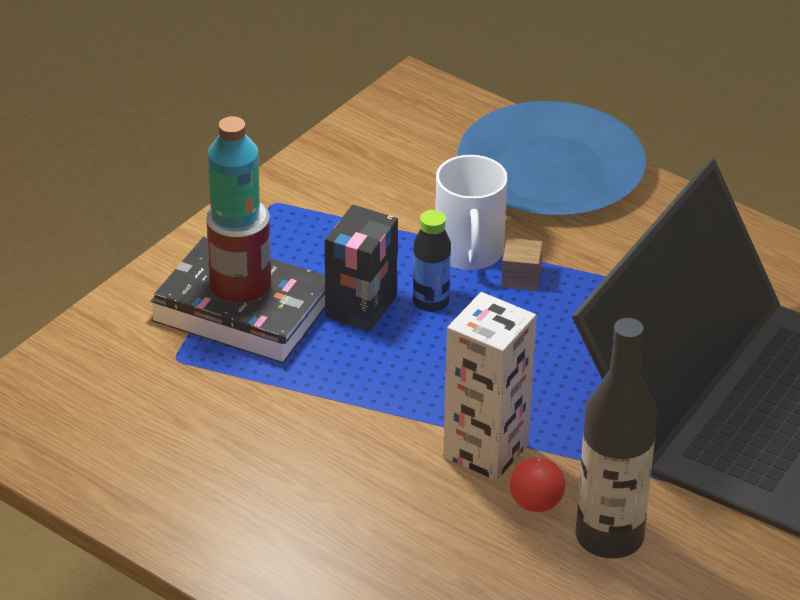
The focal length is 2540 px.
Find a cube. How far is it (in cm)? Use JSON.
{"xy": [521, 264], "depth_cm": 309.6}
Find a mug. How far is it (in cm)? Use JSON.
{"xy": [473, 209], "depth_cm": 308.7}
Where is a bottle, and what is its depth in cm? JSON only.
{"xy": [617, 452], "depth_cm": 267.3}
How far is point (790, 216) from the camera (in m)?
4.35
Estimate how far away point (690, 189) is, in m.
2.97
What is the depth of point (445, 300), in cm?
308.8
